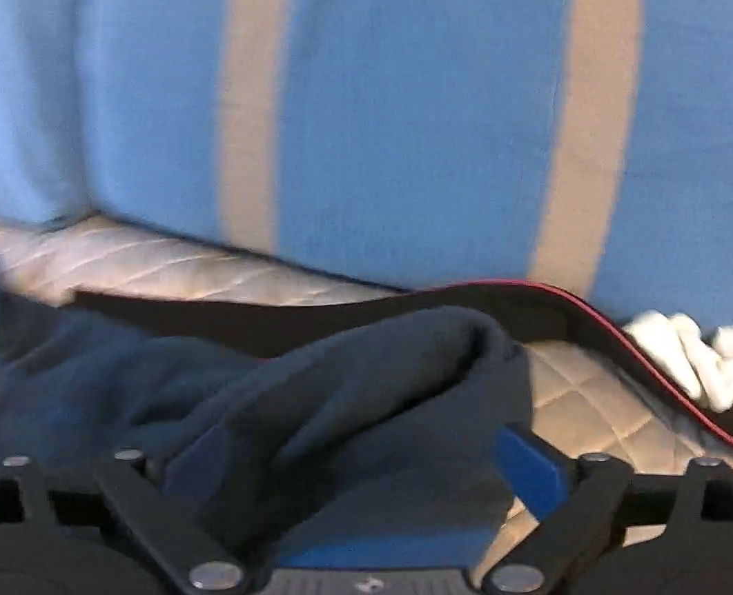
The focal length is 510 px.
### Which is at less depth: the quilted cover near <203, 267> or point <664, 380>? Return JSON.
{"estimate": "point <664, 380>"}

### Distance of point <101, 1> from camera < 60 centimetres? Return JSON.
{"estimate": true}

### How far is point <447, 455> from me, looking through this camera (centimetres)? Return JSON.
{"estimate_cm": 21.4}

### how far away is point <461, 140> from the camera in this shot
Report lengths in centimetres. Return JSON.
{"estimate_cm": 28.5}

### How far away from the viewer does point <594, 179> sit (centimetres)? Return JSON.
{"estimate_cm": 27.1}

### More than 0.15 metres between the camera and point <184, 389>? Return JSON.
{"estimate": true}

